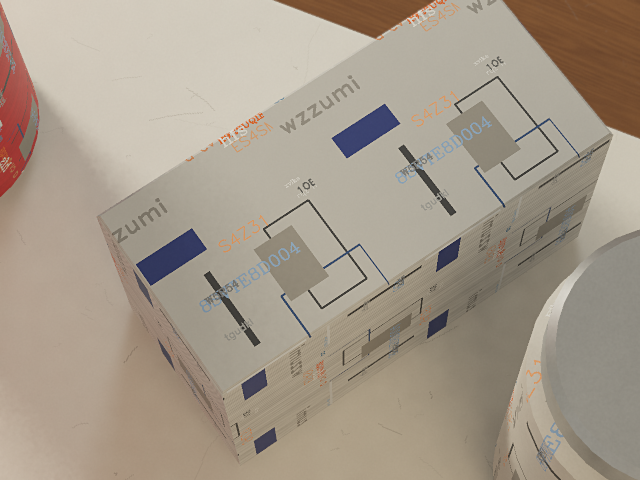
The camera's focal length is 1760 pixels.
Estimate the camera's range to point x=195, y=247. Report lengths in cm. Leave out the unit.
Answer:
44.6
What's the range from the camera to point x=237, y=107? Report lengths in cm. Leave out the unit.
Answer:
54.5
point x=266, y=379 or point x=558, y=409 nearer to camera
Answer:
point x=558, y=409
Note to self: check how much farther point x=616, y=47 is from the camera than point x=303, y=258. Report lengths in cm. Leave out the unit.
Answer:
92.2
